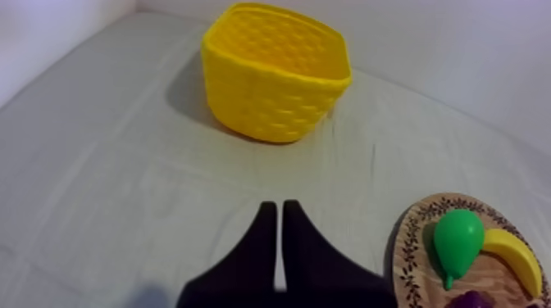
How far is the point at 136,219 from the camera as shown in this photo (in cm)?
30.8

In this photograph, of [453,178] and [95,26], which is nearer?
[453,178]

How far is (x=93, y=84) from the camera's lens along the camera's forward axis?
0.45 metres

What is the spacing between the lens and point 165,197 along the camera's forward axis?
33.9 centimetres

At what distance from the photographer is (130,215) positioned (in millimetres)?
310

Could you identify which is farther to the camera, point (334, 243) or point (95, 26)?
point (95, 26)

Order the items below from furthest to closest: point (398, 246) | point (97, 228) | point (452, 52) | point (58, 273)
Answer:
1. point (452, 52)
2. point (398, 246)
3. point (97, 228)
4. point (58, 273)

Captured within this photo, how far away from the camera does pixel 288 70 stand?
0.55 metres

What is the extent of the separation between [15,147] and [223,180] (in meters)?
0.30

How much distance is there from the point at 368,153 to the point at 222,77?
0.824ft

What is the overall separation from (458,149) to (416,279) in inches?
13.80

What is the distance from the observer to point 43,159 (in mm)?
327

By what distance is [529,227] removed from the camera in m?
0.43

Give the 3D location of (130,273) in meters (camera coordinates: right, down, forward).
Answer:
(-0.136, 0.110, 0.264)

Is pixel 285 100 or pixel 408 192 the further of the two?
pixel 408 192

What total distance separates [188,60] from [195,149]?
0.779 ft

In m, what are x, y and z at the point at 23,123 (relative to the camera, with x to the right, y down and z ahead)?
(-0.372, -0.050, 0.358)

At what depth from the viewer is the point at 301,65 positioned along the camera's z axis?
541 millimetres

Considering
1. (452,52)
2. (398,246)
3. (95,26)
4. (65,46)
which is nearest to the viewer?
(398,246)

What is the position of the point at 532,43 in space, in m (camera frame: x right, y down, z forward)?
(0.602, -0.264, 0.521)

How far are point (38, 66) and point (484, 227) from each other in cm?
78.4

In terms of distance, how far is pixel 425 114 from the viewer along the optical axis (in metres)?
0.62

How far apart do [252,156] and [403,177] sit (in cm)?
23.0
